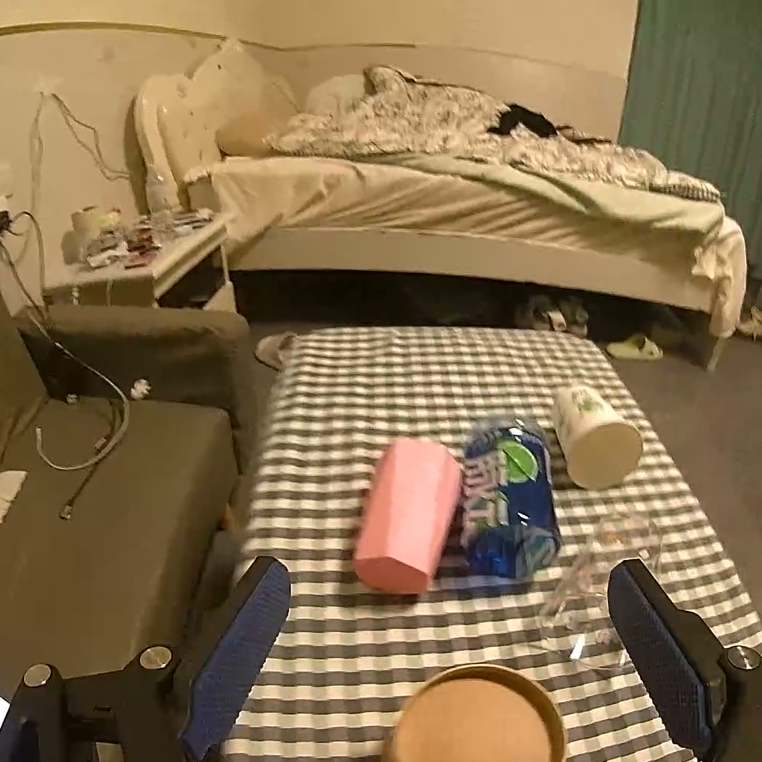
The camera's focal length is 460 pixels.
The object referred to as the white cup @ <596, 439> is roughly 9.9 centimetres long.
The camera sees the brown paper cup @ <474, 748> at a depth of 16.5 centimetres.
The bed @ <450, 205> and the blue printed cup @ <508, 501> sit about 124.4 centimetres from each other.
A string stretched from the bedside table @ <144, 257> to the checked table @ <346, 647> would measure 103.7 centimetres.
